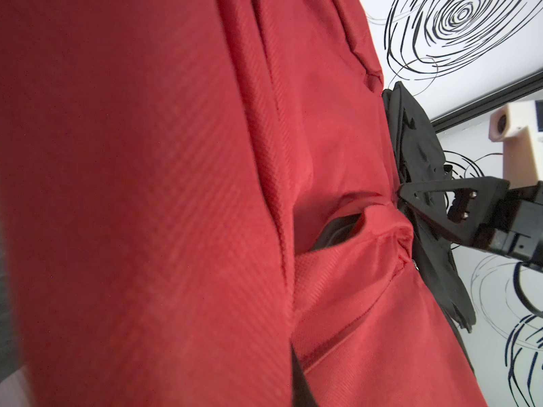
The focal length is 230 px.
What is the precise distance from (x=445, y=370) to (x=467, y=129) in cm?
78.9

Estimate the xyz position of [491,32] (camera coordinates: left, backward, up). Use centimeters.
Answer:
(-48.0, -52.3, 35.0)

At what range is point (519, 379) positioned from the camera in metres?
0.530

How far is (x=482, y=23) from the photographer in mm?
507

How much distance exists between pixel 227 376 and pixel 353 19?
0.845ft

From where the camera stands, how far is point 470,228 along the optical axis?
236 mm

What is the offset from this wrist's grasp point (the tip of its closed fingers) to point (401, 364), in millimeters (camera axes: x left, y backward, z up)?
(-83, -48, -41)

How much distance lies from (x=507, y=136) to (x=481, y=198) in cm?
6.9

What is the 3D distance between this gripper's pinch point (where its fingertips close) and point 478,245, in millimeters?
241

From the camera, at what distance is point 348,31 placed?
21.0 cm

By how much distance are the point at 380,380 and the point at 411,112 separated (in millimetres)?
456

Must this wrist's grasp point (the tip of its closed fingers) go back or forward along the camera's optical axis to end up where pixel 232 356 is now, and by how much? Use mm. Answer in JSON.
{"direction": "back", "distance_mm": 40}

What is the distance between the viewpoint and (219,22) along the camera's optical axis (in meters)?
0.061

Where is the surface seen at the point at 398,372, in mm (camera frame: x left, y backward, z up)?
(-75, -138, -94)

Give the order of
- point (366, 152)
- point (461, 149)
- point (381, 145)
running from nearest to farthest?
point (366, 152)
point (381, 145)
point (461, 149)

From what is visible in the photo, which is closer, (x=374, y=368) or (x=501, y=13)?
(x=374, y=368)

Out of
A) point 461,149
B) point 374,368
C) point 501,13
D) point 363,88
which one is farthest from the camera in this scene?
point 461,149

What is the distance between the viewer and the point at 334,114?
0.174 meters

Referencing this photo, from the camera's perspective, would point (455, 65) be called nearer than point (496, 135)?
No

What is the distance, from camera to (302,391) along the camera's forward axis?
6.0 cm

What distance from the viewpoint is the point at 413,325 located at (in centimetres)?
16.8

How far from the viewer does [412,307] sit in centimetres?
18.1

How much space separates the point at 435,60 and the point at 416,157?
30.4cm

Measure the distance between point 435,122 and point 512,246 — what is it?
675 mm

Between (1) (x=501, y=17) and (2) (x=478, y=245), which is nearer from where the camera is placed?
(2) (x=478, y=245)

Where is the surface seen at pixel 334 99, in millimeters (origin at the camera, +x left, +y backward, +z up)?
(-49, -182, 77)

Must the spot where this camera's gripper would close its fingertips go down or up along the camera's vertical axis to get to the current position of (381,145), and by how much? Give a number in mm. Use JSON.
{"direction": "up", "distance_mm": 115}
